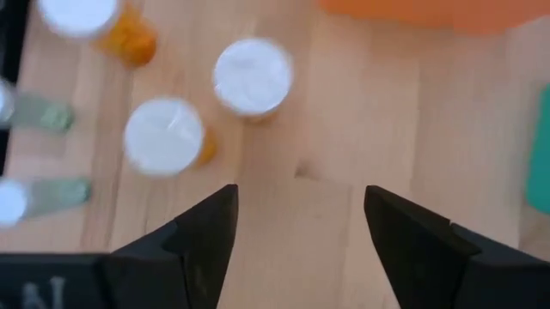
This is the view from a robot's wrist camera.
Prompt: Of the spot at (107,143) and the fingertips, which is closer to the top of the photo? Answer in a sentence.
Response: The spot at (107,143) is nearer the top of the photo than the fingertips.

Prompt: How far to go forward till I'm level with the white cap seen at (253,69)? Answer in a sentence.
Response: That'd be 69 millimeters.

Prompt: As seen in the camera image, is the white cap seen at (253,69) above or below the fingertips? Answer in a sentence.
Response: The white cap seen at (253,69) appears above the fingertips in the camera image.

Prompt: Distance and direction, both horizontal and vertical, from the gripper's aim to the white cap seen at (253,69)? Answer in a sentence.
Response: Move 23 millimeters left and 46 millimeters up.

